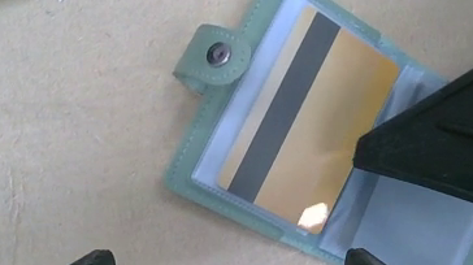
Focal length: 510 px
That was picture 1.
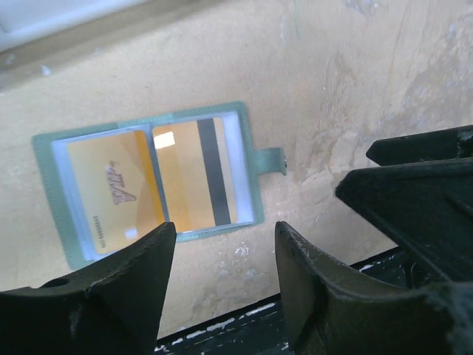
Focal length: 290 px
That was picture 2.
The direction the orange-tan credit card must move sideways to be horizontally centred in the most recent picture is right.
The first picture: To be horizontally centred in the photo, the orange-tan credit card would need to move left.
